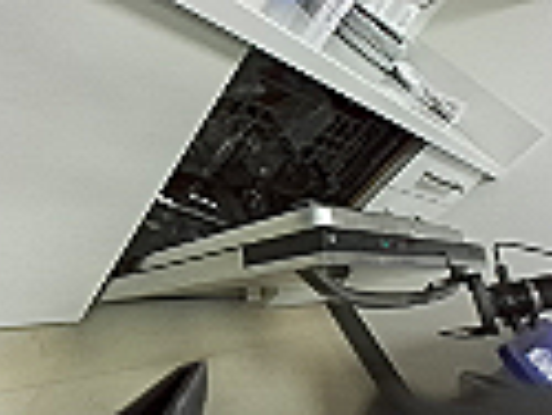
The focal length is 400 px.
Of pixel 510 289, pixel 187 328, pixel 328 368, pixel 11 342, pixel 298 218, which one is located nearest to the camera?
pixel 298 218

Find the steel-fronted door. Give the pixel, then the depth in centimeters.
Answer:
[333, 236], 52.0 centimeters

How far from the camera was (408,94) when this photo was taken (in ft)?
4.34

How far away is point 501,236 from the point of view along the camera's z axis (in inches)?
53.62

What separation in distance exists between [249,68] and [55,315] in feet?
2.26

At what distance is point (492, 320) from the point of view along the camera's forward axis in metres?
0.74

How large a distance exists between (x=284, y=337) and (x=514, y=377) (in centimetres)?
77.5

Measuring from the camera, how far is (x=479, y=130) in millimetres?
1449

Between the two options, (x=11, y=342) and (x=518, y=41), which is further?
(x=518, y=41)

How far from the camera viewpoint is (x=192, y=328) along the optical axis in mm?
1257

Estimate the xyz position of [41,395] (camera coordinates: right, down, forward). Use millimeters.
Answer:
(-520, 418, 870)

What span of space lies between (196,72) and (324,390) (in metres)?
1.22

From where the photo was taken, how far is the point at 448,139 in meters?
1.04

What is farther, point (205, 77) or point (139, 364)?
point (139, 364)

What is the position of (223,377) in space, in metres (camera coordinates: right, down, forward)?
(-0.159, 0.510, 1.196)

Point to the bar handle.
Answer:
(377, 293)

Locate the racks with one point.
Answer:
(276, 143)

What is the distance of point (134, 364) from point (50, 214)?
1.815 ft

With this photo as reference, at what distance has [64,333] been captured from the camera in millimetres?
992

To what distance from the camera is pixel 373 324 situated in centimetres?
164.6
